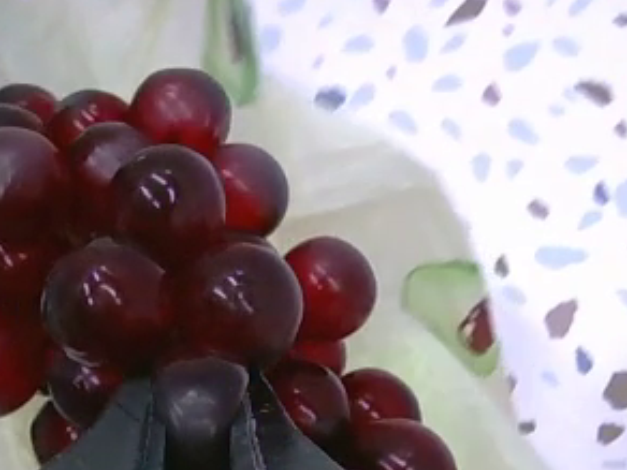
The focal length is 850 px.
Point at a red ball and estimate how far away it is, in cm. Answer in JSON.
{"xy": [398, 451], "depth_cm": 14.3}
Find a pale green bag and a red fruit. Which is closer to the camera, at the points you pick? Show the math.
Pale green bag: at (31, 28), depth ≈ 22.4 cm
Red fruit: at (331, 269), depth ≈ 16.1 cm
Depths: 16.1 < 22.4
Answer: red fruit
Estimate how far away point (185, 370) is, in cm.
12.2
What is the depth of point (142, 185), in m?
0.142
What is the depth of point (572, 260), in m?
0.397
